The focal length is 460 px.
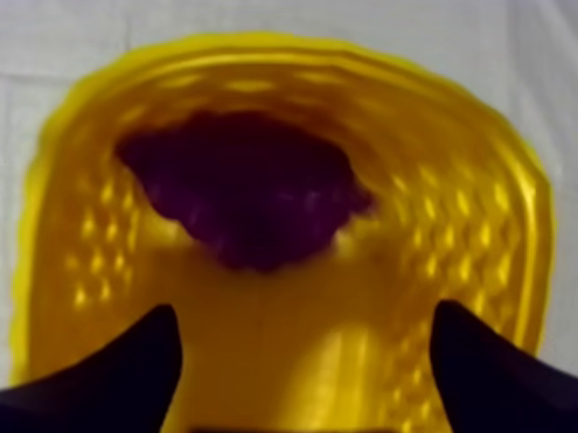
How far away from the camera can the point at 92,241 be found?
149 millimetres

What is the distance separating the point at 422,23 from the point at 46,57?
0.220 m

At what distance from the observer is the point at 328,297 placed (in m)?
0.232

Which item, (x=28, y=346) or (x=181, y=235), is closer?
(x=28, y=346)

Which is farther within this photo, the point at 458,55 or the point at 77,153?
the point at 458,55

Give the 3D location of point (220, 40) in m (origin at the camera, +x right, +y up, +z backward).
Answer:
(-0.021, 0.053, -0.129)

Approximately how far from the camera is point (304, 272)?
0.230 meters

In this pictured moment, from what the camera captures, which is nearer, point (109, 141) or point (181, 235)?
point (109, 141)

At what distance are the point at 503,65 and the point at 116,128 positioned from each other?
23.2cm

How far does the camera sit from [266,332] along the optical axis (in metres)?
0.226

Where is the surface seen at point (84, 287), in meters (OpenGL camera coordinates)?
(-0.072, -0.025, -0.146)

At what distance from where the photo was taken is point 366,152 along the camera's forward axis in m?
0.203

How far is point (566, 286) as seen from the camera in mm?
256

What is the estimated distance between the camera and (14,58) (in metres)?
0.215

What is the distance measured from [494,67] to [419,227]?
0.123 metres

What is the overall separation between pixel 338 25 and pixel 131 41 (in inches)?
4.54

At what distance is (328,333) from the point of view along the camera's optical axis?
9.08 inches
